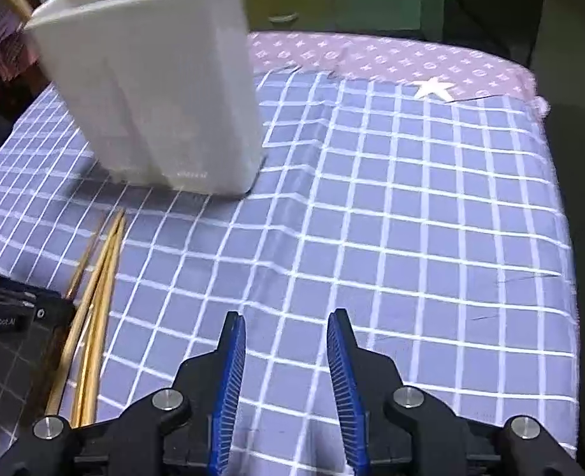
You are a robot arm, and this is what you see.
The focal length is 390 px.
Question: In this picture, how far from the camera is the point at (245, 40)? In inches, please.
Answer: It's roughly 8.5 inches from the lens.

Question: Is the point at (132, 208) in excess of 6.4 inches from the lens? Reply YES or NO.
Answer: YES

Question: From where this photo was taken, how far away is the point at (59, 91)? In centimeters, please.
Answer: Roughly 22.6 centimeters.

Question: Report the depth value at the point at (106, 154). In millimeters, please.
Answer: Roughly 280 millimeters.

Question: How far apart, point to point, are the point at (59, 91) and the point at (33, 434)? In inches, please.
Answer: It's about 9.7 inches.

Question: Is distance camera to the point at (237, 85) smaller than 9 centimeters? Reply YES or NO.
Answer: NO

